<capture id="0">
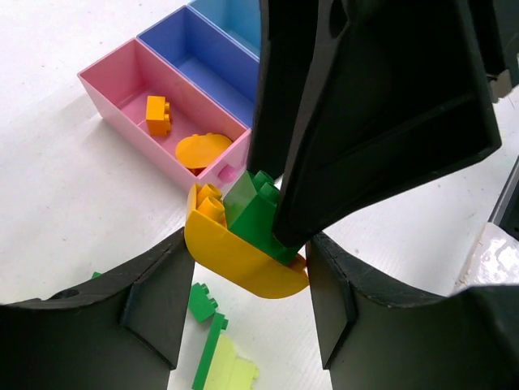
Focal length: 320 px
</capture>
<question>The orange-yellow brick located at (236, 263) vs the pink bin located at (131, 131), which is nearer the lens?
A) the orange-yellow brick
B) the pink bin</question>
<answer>A</answer>
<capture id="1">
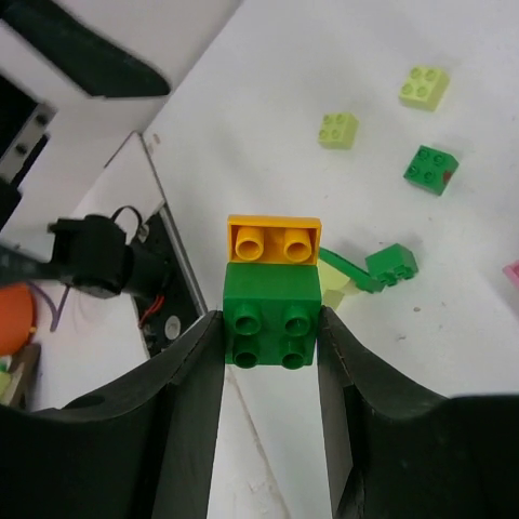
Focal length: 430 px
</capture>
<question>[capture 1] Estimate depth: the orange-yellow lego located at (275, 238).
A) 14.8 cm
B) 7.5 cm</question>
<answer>A</answer>
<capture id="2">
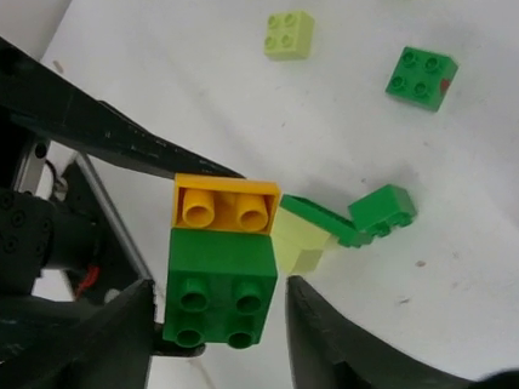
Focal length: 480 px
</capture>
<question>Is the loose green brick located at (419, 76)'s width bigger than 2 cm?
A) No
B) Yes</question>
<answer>B</answer>
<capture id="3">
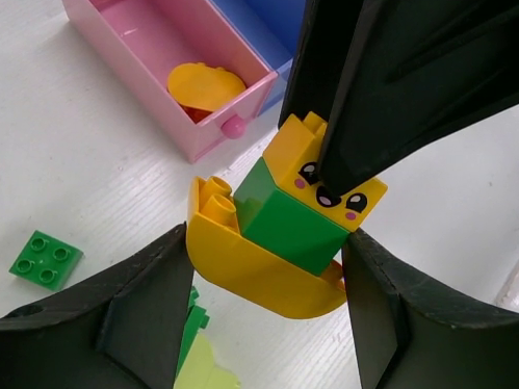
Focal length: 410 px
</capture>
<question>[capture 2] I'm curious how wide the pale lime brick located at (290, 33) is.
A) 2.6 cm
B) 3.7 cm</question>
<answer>B</answer>
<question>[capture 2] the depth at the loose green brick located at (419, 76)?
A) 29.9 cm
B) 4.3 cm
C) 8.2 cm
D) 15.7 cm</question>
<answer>A</answer>
